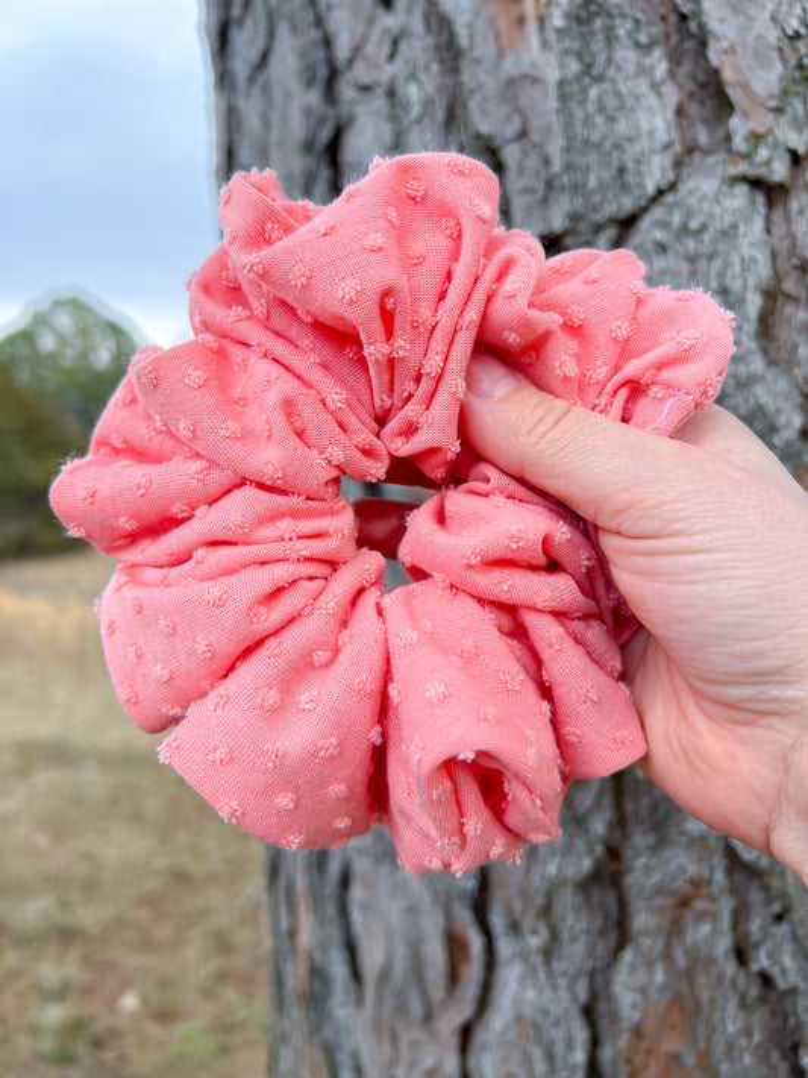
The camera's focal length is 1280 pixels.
For a two-finger grasp, how wide is the coral pink cloth? -> about 0.150 m
